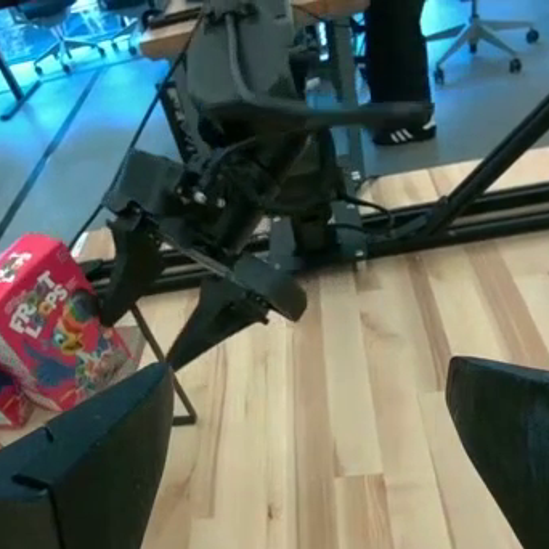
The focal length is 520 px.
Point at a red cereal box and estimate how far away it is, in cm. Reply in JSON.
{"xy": [21, 302], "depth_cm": 33.5}
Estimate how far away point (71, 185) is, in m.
2.97
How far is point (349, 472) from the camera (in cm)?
47.5
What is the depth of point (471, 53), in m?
3.16
